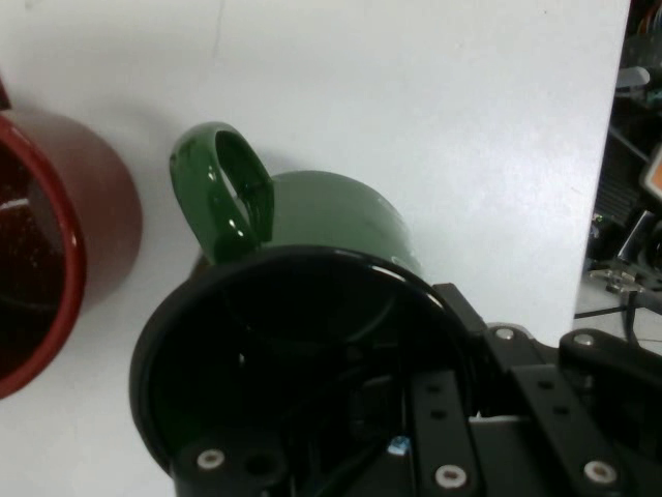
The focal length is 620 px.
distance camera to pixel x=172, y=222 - 271 mm
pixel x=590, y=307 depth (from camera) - 781 mm
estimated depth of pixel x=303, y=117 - 264 mm
